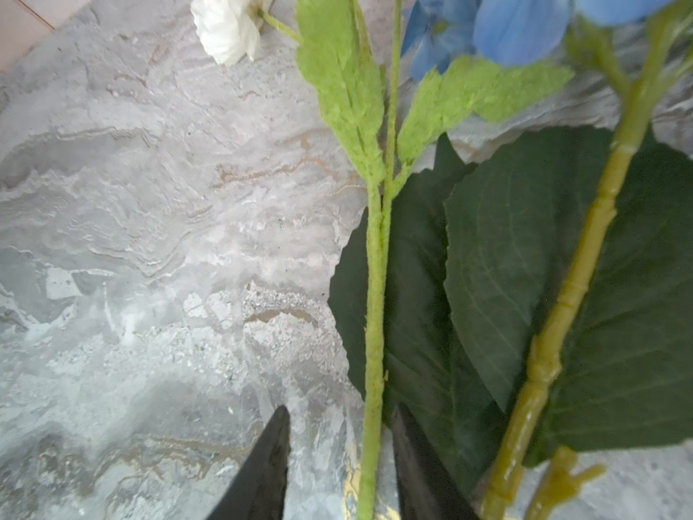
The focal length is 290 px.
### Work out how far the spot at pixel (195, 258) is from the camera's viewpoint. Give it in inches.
6.4 in

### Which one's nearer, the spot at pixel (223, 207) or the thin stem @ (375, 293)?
The thin stem @ (375, 293)

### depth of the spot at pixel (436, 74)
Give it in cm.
11.3 cm

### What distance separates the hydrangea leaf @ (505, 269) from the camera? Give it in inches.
4.1 in

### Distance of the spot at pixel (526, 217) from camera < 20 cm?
Yep

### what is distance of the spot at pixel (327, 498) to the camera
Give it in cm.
12.3 cm

